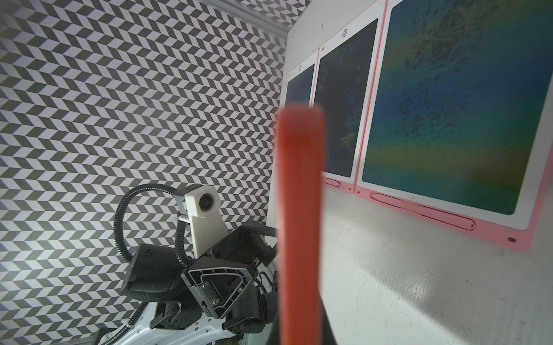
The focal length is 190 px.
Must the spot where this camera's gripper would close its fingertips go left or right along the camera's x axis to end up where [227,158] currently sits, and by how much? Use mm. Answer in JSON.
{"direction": "left", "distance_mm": 193}

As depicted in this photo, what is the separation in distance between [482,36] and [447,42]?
0.03 m

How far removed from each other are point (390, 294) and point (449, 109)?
0.20 metres

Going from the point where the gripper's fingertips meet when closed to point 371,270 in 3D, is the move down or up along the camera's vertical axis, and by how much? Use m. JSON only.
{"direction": "down", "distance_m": 0.064}

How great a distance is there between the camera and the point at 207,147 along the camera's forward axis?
2.123 feet

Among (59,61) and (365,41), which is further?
(59,61)

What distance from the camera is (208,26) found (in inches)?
23.00

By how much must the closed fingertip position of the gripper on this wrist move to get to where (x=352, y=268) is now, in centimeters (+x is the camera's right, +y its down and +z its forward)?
(10.3, 7.7, 19.1)

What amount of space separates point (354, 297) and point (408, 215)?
144mm

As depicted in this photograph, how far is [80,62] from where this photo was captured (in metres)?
0.49

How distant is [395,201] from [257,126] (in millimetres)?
559

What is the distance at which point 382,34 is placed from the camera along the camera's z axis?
26.3cm

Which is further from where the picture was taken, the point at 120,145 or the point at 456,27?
the point at 120,145

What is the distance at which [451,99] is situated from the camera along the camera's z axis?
0.593ft

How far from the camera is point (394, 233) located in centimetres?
22.7

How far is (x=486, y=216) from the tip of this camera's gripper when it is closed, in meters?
0.17

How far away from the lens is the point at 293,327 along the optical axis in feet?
0.20

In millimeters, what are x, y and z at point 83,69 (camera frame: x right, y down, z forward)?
(-509, -256, 493)

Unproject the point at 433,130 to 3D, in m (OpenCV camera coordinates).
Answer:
(0.150, -0.043, 0.193)

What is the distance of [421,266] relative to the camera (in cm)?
19.6

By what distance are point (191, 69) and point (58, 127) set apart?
36.3 cm

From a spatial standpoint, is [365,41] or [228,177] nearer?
[365,41]

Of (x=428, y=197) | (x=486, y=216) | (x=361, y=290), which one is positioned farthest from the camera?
(x=361, y=290)

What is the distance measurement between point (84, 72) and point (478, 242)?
2.638ft

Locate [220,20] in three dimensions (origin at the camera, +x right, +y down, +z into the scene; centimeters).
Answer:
(-19.0, -44.8, 59.3)

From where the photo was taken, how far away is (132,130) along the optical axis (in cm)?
55.7

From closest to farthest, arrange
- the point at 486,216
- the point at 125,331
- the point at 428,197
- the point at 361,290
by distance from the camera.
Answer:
the point at 486,216 < the point at 428,197 < the point at 361,290 < the point at 125,331
